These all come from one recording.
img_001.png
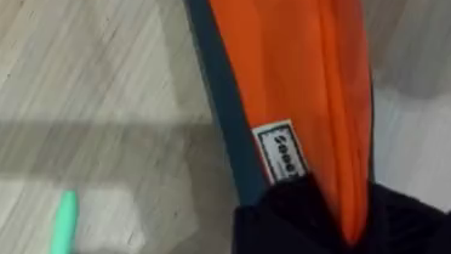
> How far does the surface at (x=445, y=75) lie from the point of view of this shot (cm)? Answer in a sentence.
I'd say 28.7 cm.
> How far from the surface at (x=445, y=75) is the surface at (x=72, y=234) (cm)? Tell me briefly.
24.5 cm
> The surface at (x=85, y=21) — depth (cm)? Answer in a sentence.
I'd say 23.6 cm.
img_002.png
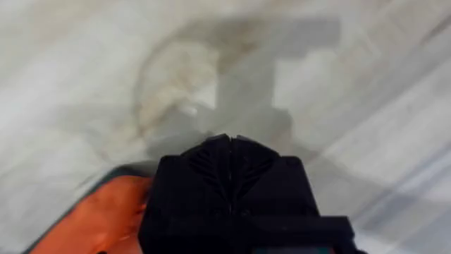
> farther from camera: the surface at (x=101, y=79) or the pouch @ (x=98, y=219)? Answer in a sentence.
The surface at (x=101, y=79) is further away.
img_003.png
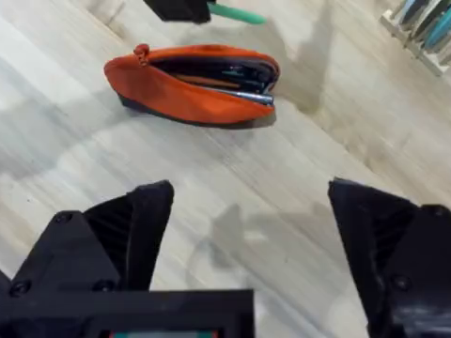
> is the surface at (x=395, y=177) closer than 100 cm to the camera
Yep.
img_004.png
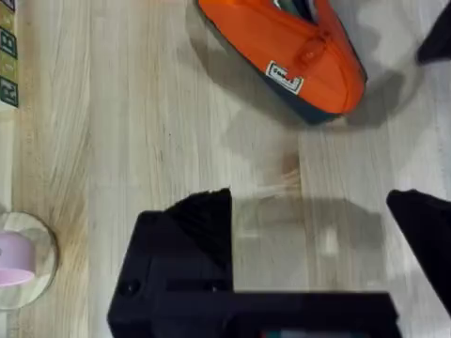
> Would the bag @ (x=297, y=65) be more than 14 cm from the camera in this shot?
Yep.
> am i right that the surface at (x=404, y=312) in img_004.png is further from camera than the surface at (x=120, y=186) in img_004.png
Nope.
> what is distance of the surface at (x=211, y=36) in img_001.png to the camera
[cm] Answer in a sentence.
It's roughly 23.7 cm from the lens.
